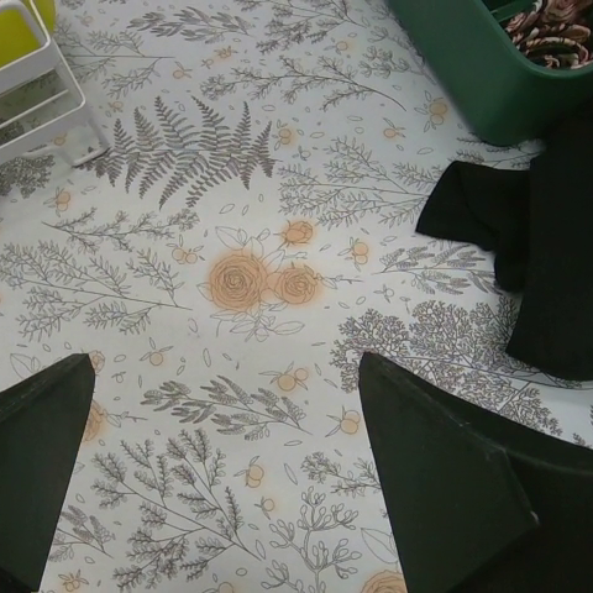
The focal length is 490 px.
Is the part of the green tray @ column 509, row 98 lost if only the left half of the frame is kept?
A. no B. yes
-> B
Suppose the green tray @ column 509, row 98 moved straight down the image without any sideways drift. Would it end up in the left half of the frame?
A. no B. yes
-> A
